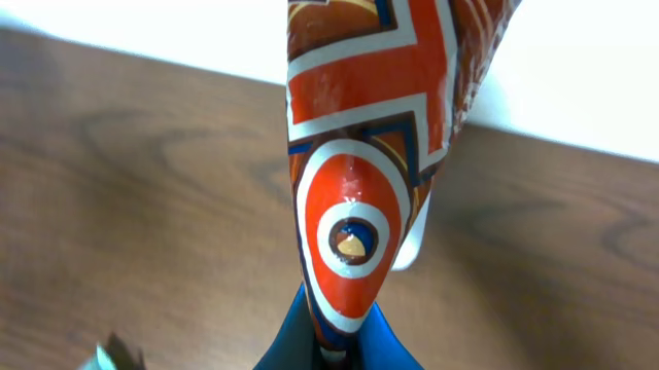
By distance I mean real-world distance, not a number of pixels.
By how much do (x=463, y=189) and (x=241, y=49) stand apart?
0.249 m

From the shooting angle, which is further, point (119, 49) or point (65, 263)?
point (119, 49)

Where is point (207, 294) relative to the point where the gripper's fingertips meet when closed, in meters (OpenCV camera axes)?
(-0.103, 0.061, 0.193)

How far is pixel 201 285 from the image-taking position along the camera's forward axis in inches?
11.42

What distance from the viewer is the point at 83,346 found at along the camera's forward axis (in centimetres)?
27.3

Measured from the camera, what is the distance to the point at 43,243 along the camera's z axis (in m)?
0.302

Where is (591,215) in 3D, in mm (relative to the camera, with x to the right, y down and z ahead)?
(251, 30, 313)

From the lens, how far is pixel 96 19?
323 mm

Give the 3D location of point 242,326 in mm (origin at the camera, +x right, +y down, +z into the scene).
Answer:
(-70, 120, 279)

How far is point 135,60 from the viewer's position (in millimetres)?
372

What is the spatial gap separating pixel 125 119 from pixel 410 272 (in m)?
0.324

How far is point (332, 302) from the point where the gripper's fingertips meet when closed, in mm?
38

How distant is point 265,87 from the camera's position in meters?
0.359

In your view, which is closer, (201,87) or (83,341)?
(83,341)

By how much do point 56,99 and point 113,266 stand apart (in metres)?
0.203

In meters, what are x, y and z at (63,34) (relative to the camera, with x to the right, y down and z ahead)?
(-0.296, -0.168, 0.372)

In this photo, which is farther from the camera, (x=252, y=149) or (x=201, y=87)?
(x=201, y=87)

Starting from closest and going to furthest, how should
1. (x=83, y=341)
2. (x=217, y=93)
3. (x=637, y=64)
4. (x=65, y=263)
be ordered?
(x=637, y=64) → (x=83, y=341) → (x=65, y=263) → (x=217, y=93)

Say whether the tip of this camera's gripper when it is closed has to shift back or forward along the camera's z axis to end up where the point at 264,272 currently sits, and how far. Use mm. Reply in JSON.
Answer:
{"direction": "forward", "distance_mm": 199}

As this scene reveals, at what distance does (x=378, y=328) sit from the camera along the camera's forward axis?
0.065 m

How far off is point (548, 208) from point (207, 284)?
323mm

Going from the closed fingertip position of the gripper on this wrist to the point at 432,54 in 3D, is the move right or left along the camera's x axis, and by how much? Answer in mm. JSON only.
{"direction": "right", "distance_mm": 18}

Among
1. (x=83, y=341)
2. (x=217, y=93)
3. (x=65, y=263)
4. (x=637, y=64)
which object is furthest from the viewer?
(x=217, y=93)

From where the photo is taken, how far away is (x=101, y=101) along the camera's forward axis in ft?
1.164

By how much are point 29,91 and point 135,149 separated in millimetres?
147

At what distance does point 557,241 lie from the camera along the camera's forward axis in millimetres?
305
